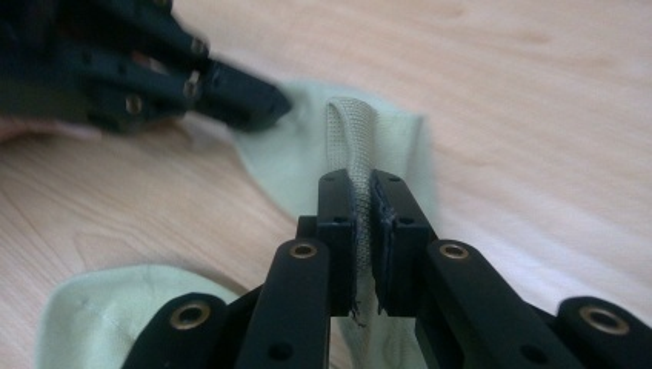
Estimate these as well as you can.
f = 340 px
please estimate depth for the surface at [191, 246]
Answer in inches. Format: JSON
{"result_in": 6.0}
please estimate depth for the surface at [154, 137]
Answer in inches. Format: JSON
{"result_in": 7.0}
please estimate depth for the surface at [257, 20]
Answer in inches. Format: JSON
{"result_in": 8.4}
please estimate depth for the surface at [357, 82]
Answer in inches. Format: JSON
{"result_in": 7.4}
